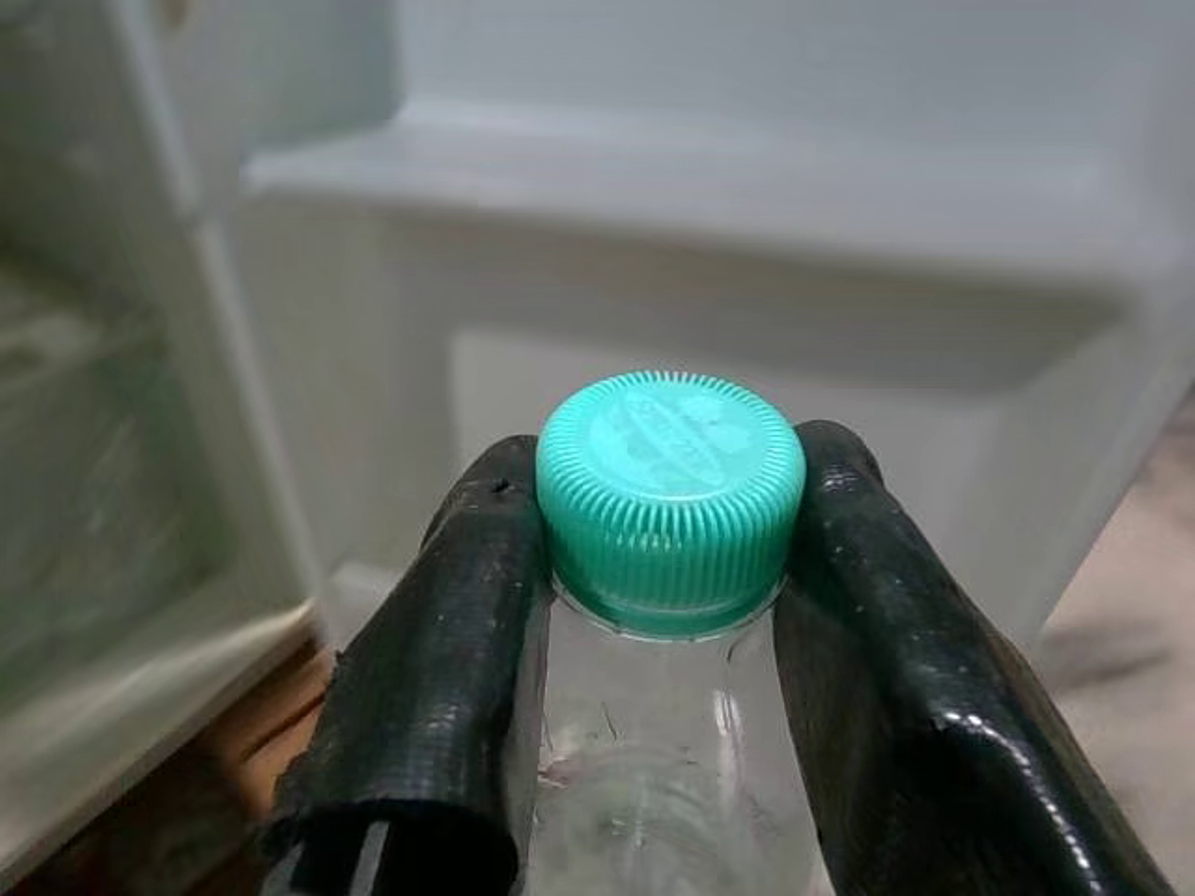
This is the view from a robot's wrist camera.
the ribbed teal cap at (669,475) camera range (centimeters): 7.9
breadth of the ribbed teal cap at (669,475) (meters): 0.028
